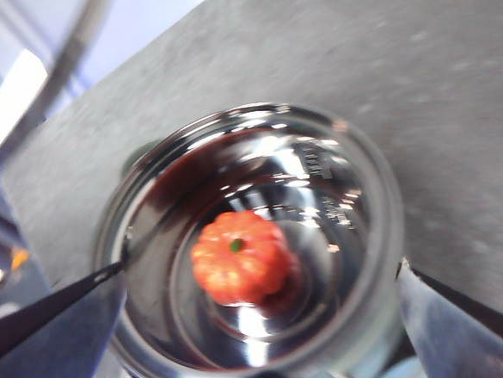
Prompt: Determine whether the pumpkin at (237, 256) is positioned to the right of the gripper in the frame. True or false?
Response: false

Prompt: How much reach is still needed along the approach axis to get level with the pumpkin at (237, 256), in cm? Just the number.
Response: 15.0

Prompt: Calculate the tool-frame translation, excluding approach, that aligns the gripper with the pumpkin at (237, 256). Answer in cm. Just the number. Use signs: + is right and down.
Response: (-1.9, 7.9)

